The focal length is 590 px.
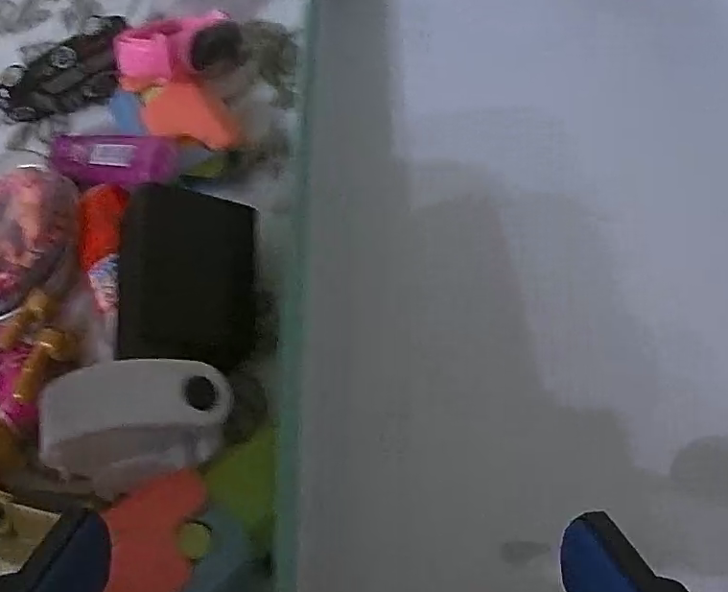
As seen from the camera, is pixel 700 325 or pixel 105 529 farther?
pixel 700 325

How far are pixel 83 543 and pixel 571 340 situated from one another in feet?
0.488

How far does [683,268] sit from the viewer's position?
7.29 inches

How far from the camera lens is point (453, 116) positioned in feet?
0.720

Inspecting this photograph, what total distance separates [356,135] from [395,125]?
16 mm

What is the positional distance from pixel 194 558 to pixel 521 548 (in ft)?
0.301

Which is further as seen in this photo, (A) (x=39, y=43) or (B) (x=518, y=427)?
(A) (x=39, y=43)

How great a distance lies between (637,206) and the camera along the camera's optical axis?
0.645 feet

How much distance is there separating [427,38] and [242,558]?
0.214 meters

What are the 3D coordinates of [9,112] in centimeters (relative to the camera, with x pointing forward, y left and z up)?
(23.7, 16.8, 9.2)

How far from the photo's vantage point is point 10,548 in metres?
0.136

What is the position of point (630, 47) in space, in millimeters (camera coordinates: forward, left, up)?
(230, -120, 113)

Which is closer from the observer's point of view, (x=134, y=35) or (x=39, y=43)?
(x=134, y=35)

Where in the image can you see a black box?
[185,273]

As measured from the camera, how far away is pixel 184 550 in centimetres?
13.8

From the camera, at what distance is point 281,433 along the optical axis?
0.151 metres

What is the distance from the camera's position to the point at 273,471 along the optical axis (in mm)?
161

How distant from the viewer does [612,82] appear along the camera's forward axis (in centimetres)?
22.2

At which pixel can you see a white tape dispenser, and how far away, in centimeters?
(128, 419), 14.1 centimeters
